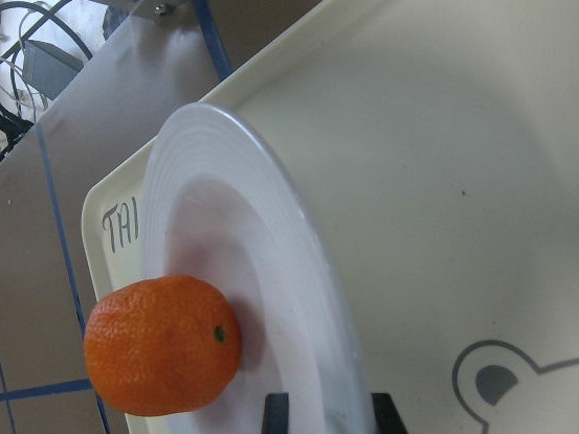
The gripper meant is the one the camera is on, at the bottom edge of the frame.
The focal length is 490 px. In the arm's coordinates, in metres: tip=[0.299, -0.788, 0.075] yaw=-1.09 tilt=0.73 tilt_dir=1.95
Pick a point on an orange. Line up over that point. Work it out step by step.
Orange: at (161, 337)
Going straight down, the gripper lands at: (326, 423)
Error right in the image ~ -0.082 m
Error up in the image ~ 0.019 m
Image right, in the arm's axes = (cos(yaw), sin(yaw)) = (cos(-1.09), sin(-1.09)) = (0.462, -0.887)
Image up, in the arm's axes = (-sin(yaw), cos(yaw)) = (0.887, 0.462)
Move = error right * image right + error up * image up = -0.082 * (0.462, -0.887) + 0.019 * (0.887, 0.462) = (-0.021, 0.082) m
Target = tip + move = (0.299, -0.788) + (-0.021, 0.082) = (0.278, -0.706) m
Length of the move = sqrt((-0.021)**2 + 0.082**2) = 0.085 m
Lined up to begin with (within 0.02 m)? 0.085 >= 0.02, so no
